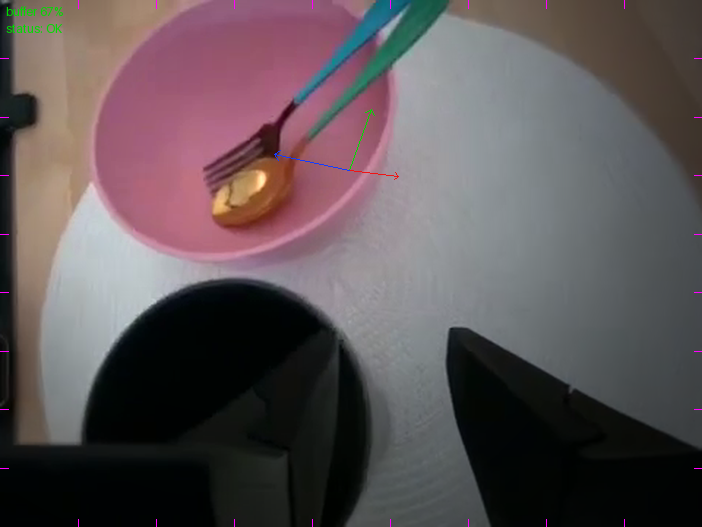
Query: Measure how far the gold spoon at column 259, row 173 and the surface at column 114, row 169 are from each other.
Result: around 7.2 cm
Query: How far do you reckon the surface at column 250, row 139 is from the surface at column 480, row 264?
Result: around 14.8 cm
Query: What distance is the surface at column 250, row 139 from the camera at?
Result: around 27.5 cm
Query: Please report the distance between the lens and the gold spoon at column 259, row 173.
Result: around 26.0 cm
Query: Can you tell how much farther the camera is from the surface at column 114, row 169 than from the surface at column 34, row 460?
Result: around 19.3 cm
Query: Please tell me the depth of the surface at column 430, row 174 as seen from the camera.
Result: around 26.3 cm
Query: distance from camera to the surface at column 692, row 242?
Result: around 22.8 cm
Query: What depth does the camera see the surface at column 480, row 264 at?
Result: around 24.4 cm
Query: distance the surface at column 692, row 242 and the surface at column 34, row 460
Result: around 27.2 cm
